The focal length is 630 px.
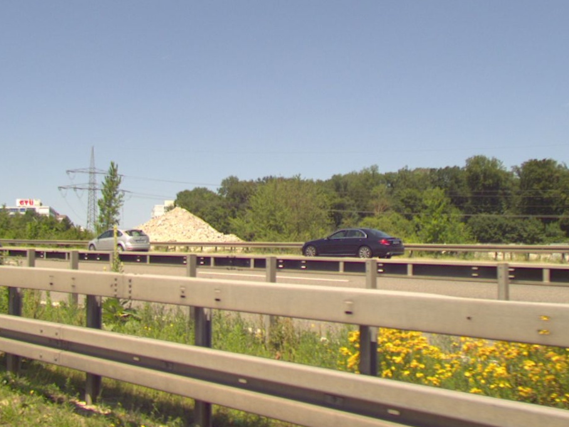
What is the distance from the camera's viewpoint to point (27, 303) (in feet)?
31.7

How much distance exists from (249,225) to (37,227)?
22.7 metres

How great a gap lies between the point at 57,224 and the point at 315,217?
29.3 m

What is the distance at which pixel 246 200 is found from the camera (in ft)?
227

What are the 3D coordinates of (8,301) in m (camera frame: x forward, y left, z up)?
(9.90, 4.49, -1.39)

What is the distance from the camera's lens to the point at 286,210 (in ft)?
222

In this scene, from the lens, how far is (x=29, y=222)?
64.3 m

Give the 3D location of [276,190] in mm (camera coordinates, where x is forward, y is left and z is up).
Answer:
(69597, 958, 2414)

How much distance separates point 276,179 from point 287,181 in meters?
1.41

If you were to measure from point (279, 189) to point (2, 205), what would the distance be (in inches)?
1263

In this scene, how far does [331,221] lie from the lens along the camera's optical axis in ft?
240

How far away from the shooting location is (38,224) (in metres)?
64.4

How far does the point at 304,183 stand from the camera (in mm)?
73930

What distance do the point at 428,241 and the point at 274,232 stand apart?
39484mm

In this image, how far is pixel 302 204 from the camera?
2742 inches

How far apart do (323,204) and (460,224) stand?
80.2ft

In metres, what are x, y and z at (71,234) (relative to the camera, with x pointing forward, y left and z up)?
(58.31, 20.27, -1.90)

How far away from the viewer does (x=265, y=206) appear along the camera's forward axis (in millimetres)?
70200
